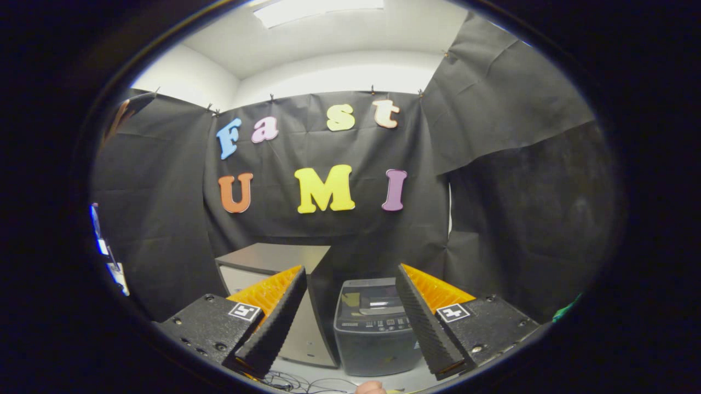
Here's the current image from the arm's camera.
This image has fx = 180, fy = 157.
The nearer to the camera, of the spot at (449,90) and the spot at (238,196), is the spot at (449,90).
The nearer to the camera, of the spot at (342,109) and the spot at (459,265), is the spot at (459,265).
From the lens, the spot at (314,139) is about 33.6 inches away.
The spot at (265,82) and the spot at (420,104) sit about 44.3 inches from each other.
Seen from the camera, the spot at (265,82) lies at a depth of 34.9 inches.
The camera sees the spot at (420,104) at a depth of 34.0 inches.
